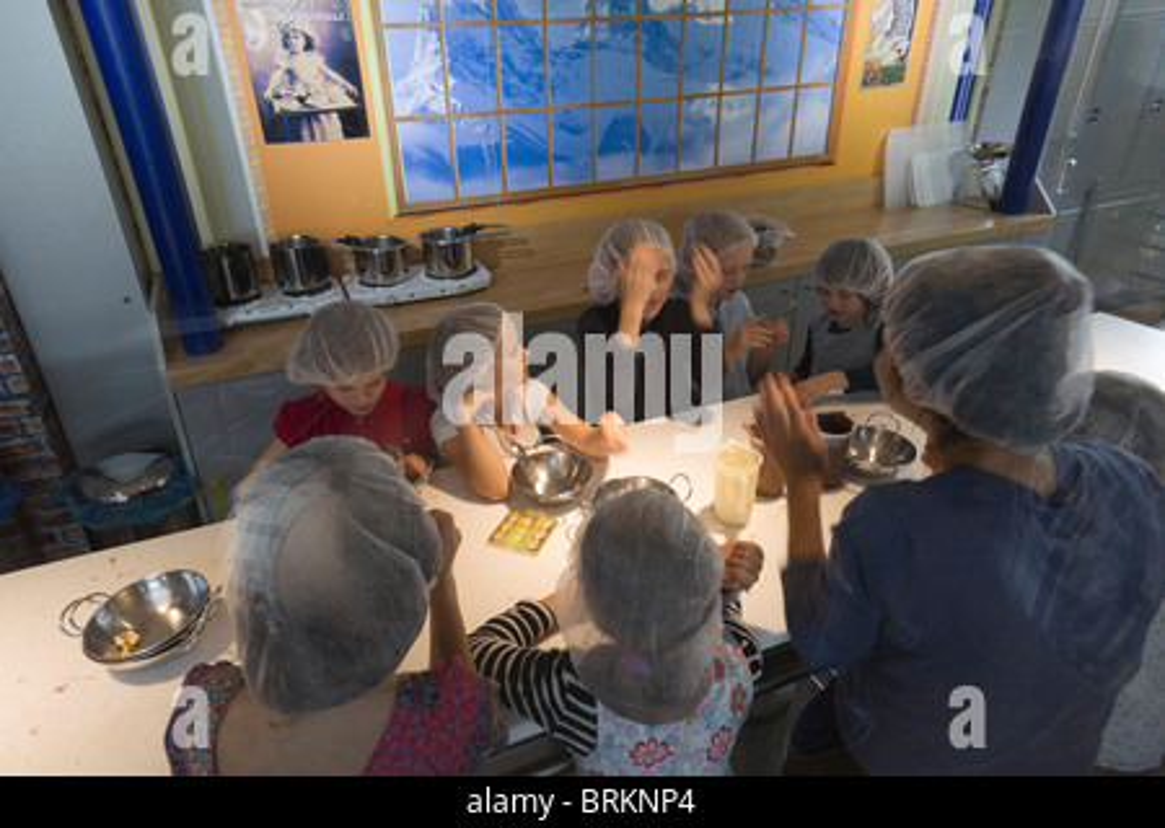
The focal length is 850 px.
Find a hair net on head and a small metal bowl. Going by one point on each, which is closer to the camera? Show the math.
Hair net on head: at (327, 575), depth ≈ 86.6 cm
Small metal bowl: at (143, 619), depth ≈ 120.0 cm
Comparison: 86.6 < 120.0
Closer to the camera: hair net on head
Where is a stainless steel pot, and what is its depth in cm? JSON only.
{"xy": [451, 249], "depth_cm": 218.2}
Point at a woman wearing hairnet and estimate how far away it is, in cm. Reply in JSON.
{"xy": [337, 632], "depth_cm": 88.1}
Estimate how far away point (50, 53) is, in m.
1.723
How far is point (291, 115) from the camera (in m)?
2.086
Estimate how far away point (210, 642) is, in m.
1.173
